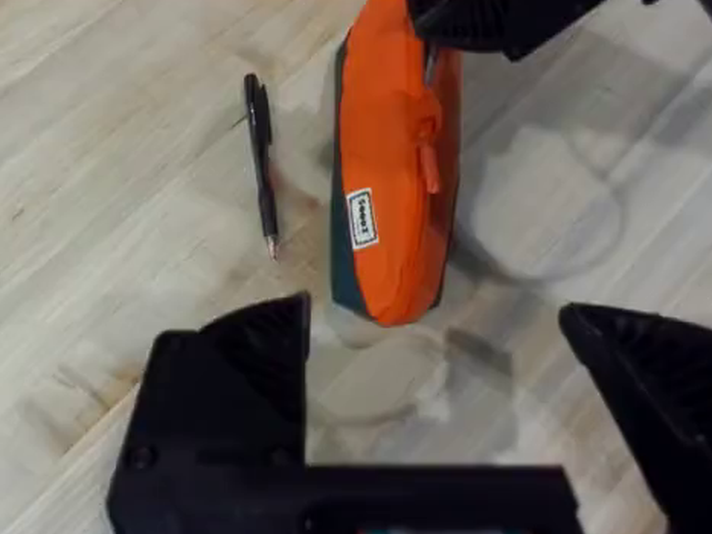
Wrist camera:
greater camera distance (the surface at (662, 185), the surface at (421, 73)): The surface at (662, 185).
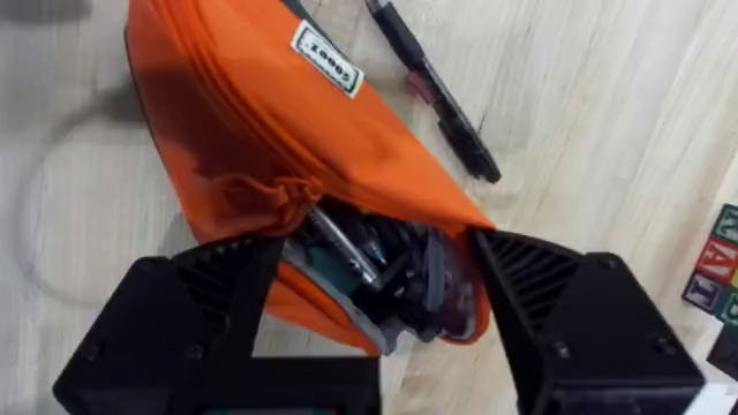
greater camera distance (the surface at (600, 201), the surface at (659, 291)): The surface at (659, 291).
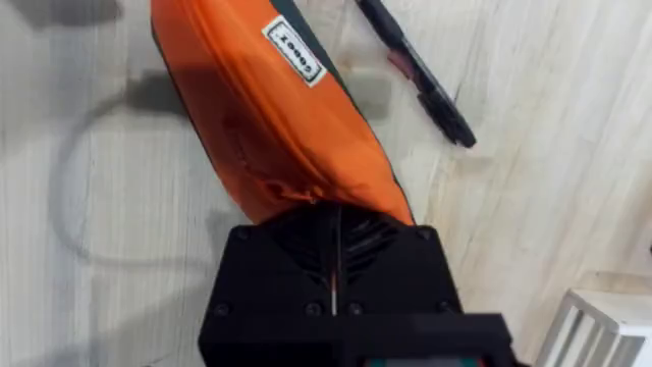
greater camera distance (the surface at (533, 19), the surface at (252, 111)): The surface at (533, 19).
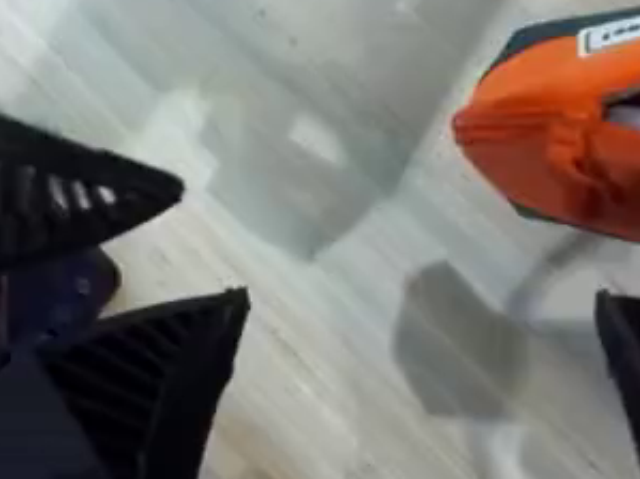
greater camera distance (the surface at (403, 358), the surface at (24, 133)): The surface at (403, 358).
